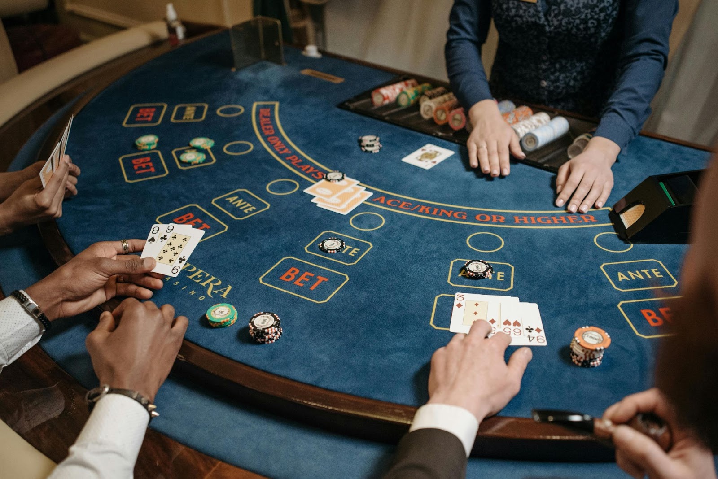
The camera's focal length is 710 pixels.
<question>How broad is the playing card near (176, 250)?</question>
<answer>5.6 cm</answer>
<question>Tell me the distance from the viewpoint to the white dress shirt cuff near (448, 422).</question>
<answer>76.6 cm</answer>
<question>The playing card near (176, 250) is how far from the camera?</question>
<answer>102.4 cm</answer>
